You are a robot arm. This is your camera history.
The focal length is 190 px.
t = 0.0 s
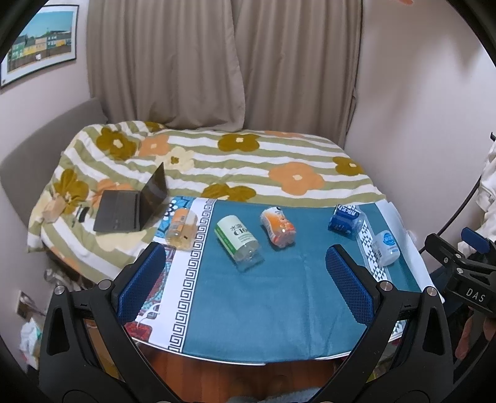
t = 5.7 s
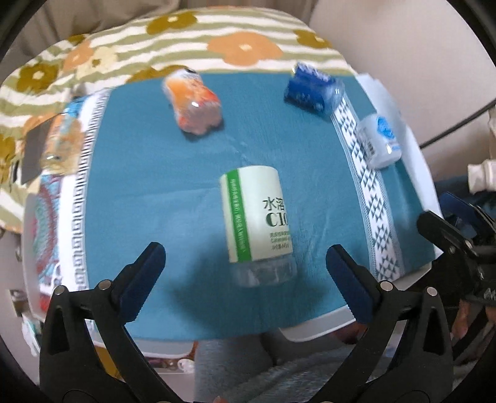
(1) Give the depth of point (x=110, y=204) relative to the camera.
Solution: 20.2 cm.
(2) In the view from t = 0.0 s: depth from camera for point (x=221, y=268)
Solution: Looks like 37.8 cm.
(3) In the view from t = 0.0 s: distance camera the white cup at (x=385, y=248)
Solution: 35.7 cm.
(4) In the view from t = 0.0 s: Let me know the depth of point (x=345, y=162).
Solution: The depth is 111.6 cm.
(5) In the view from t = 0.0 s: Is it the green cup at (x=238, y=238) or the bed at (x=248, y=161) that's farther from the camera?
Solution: Farther: the bed
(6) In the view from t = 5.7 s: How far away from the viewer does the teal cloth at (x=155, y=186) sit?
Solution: Roughly 21.8 cm.
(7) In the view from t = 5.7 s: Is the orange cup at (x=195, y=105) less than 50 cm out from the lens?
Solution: Yes.
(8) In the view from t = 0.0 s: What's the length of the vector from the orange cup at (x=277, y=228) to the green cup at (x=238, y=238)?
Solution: roughly 9.1 cm
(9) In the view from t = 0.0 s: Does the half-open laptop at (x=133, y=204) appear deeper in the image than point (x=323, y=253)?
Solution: Yes.
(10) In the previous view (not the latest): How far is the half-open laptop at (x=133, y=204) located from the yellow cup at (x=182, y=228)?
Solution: 54.5 cm
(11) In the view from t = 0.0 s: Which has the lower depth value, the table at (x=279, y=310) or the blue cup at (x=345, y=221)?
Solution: The table is nearer.
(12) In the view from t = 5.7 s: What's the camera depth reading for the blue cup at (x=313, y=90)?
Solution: It's about 24.3 cm away.
